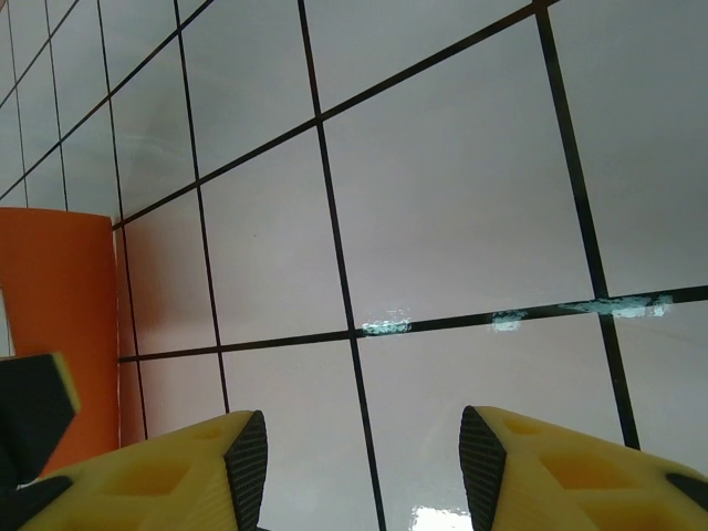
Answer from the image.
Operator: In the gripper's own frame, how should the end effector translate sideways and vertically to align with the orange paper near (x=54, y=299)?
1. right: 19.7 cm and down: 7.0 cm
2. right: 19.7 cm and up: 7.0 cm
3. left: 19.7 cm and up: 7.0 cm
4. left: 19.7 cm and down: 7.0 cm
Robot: 4. left: 19.7 cm and down: 7.0 cm
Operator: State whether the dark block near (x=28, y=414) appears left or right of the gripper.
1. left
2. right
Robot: 1. left
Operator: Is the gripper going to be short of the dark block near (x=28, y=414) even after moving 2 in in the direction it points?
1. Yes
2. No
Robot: 1. Yes
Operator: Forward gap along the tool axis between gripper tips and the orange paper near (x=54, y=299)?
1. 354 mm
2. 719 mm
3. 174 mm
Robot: 3. 174 mm
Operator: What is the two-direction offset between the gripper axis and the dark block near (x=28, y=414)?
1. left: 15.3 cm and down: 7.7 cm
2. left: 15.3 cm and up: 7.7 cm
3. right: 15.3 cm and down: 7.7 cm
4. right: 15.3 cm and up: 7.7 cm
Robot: 1. left: 15.3 cm and down: 7.7 cm
